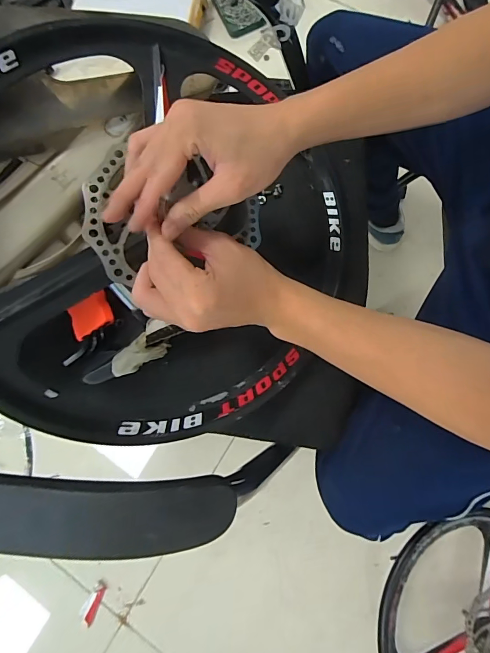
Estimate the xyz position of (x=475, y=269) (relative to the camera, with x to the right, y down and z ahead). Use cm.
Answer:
(26.4, -6.9, 38.8)

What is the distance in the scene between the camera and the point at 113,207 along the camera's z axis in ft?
0.93

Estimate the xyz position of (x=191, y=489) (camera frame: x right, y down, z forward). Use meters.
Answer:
(-0.034, 0.113, 0.311)

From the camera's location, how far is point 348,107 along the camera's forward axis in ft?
0.81

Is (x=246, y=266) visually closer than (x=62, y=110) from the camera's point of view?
Yes

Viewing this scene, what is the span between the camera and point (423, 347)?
27.1 centimetres

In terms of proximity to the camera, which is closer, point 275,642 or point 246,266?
point 246,266

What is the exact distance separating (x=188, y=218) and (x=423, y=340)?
19.9 cm

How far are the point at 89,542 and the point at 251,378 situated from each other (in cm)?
19.1

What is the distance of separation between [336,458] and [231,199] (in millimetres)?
311

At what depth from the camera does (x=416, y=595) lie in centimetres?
87.5

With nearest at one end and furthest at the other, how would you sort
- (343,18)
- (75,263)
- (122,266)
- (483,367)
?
(483,367) < (122,266) < (75,263) < (343,18)

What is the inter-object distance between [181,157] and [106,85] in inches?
9.00

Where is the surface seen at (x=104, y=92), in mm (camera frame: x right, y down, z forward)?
(-147, -255, 387)

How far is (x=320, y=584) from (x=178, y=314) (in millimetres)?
835

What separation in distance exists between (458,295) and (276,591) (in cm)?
81.6

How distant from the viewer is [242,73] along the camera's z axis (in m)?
0.39

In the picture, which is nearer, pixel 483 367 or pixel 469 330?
pixel 483 367

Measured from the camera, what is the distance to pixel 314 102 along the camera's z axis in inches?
9.76

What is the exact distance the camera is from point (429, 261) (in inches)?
33.97

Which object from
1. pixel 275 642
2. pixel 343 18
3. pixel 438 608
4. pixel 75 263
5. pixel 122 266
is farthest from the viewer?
pixel 275 642

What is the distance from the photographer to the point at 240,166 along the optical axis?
0.25 meters

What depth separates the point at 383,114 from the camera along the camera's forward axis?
0.851ft
